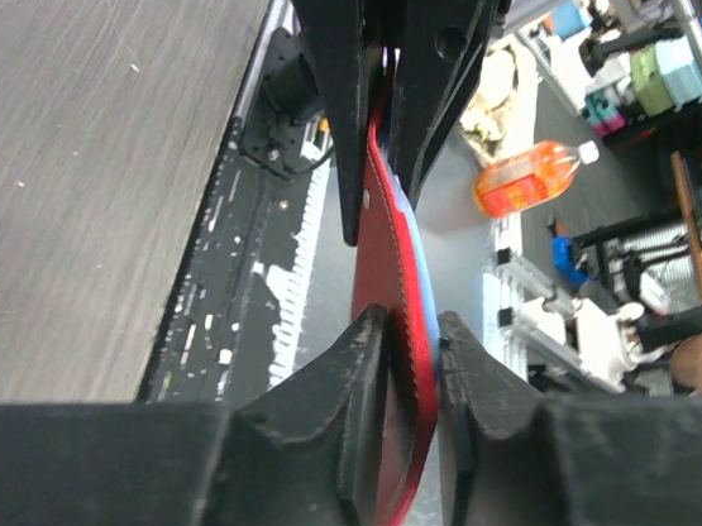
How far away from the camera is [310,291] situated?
1.936 feet

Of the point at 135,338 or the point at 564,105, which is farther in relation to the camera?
the point at 564,105

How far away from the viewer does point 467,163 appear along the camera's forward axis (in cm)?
93.3

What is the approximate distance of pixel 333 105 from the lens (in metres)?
0.164

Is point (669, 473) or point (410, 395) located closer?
point (669, 473)

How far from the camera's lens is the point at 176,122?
1.751ft

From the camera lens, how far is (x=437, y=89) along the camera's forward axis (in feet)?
0.496

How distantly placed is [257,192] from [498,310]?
0.467 meters

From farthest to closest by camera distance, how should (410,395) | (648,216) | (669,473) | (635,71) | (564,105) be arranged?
(635,71) → (648,216) → (564,105) → (410,395) → (669,473)

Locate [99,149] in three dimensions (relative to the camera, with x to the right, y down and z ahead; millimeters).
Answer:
(-204, -93, 472)

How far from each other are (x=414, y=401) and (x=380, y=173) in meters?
0.070

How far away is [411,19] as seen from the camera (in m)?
0.140

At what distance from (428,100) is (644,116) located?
5073 mm

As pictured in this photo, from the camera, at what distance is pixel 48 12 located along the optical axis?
0.475m

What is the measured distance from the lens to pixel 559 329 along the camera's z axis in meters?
0.995

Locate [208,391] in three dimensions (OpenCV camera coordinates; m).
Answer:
(-0.117, 0.107, 0.475)

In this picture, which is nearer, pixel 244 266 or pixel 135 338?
pixel 135 338

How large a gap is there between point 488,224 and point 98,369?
0.675 meters

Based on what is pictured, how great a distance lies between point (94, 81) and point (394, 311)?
0.449 meters

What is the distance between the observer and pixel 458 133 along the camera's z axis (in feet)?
3.085

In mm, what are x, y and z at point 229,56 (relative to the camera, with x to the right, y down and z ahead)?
(-129, -224, 606)

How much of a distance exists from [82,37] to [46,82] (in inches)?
2.43

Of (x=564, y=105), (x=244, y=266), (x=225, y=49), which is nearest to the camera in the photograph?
(x=244, y=266)
